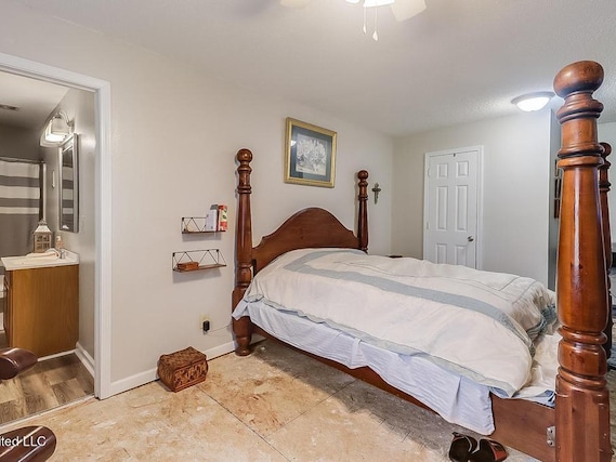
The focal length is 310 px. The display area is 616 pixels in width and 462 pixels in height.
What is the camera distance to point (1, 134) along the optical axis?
3703 millimetres

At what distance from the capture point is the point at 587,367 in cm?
101

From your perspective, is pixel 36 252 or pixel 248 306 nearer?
pixel 248 306

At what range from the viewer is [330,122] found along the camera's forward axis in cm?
358

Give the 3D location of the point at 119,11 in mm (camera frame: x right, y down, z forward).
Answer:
(-1078, -1255, 1721)

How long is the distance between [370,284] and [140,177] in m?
1.73

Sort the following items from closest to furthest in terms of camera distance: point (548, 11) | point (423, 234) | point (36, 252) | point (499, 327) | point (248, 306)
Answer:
1. point (499, 327)
2. point (548, 11)
3. point (248, 306)
4. point (36, 252)
5. point (423, 234)

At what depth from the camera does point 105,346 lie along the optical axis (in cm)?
198

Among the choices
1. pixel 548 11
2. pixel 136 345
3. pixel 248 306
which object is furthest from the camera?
pixel 248 306

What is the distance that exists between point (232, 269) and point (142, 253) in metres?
0.78

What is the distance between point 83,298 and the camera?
2.58m

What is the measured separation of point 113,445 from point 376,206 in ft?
12.2

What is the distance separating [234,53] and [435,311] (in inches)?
83.6

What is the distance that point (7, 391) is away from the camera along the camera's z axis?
2023mm

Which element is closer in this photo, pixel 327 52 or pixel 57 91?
pixel 327 52

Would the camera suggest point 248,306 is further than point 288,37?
Yes

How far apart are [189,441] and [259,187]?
6.51ft

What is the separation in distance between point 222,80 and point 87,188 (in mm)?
1444

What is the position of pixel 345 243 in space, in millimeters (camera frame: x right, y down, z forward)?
(439, 153, 3678)

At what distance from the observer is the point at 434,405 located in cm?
145

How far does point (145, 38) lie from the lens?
1993 millimetres

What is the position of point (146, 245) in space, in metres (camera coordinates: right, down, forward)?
(-1.16, 0.10, 2.17)

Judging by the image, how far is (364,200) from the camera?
3.95 m
